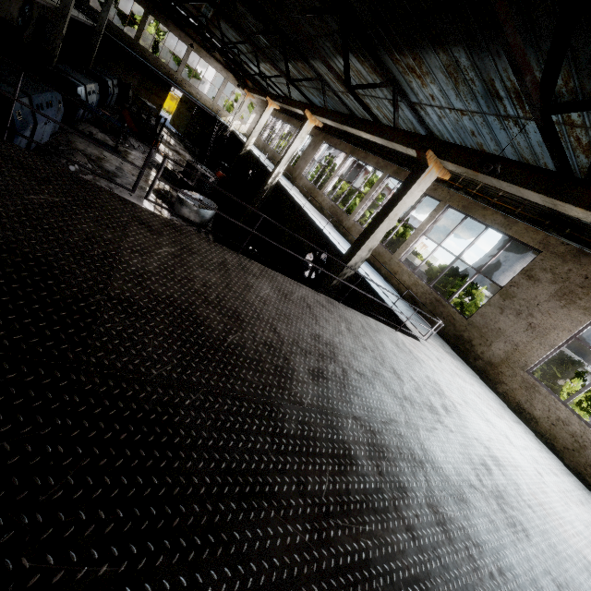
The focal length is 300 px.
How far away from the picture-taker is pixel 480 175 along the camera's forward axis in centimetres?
698

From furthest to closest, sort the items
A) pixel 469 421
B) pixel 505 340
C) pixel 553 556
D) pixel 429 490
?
1. pixel 505 340
2. pixel 469 421
3. pixel 553 556
4. pixel 429 490

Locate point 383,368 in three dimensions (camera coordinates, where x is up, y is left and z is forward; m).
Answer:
(-1.05, -1.26, 4.21)

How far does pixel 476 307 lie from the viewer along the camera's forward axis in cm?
2492

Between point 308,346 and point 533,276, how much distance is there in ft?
25.9

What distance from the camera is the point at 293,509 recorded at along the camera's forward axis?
5.47ft

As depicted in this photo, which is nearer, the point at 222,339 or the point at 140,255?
the point at 222,339

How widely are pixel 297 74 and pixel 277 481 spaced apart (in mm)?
22570

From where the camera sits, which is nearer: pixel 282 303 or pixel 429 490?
pixel 429 490

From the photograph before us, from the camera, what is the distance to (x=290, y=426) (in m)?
2.17

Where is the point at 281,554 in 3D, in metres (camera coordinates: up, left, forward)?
(-1.27, 0.07, 1.44)

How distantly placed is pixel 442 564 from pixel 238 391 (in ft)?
6.04

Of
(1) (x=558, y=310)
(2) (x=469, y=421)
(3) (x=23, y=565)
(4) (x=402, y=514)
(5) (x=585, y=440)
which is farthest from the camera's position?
(1) (x=558, y=310)

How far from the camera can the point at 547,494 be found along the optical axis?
171 inches

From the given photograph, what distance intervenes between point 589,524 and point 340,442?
5.10m

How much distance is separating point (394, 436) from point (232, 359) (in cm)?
186

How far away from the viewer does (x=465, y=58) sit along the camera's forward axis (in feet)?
22.7

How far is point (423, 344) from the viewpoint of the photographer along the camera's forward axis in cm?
702

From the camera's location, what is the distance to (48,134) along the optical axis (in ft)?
40.2

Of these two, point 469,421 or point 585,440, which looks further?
point 585,440

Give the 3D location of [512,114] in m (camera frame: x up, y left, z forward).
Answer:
(4.56, -5.47, 7.46)

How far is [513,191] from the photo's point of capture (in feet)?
21.2

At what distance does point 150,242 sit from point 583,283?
942 cm
